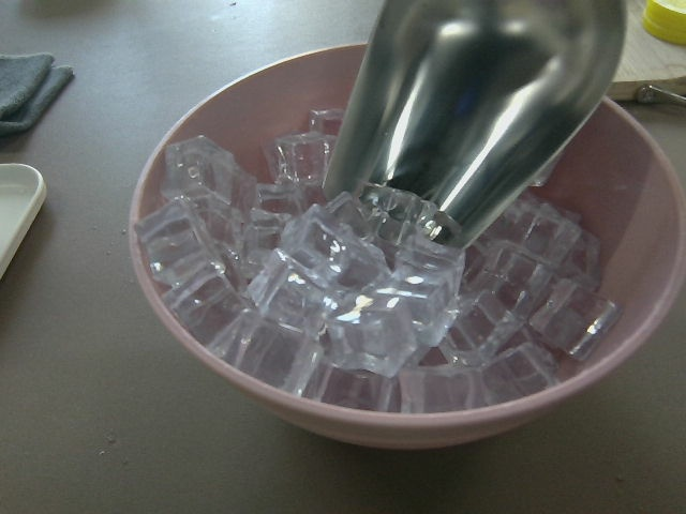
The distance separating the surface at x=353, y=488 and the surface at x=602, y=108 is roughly 0.19 m.
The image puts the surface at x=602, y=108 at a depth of 0.21 m.
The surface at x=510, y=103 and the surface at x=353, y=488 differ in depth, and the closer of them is the surface at x=510, y=103.
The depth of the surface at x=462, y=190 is 0.19 m.
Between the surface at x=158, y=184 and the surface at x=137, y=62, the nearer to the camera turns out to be the surface at x=158, y=184.
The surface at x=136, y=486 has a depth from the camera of 0.21 m.
